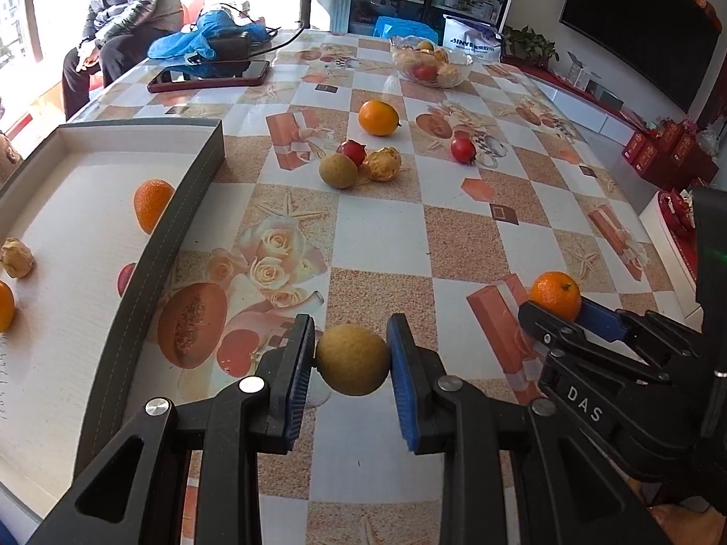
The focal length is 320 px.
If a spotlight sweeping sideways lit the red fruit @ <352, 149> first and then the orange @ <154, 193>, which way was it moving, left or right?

Left.

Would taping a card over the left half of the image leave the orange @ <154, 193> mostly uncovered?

No.

